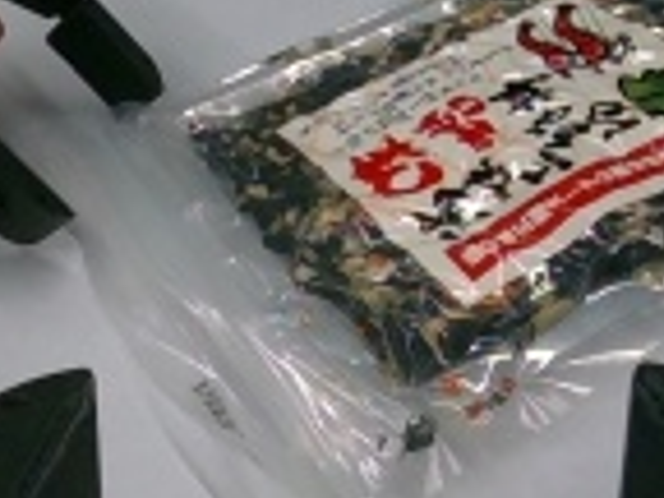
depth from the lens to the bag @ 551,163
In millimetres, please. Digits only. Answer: 293
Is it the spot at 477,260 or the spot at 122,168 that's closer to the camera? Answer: spot at 477,260
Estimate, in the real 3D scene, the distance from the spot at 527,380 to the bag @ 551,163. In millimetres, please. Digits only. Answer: 75
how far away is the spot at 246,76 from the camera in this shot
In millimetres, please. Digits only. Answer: 358
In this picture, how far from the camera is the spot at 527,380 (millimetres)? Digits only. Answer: 246
